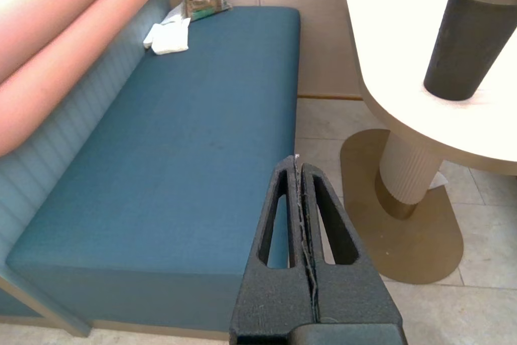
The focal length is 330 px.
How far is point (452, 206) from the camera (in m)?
1.144
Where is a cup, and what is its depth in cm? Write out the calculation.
Location: (471, 44)
Edges: (442, 19), (498, 55)
Size in pixels = sqrt((498 - 442)^2 + (55 - 19)^2) = 67 px
Real size: about 7.4 cm
Distance = focal length * real size / size in pixels = 330 * 7.4 / 67 = 36.4 cm
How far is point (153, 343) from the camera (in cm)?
88.0
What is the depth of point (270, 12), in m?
1.261
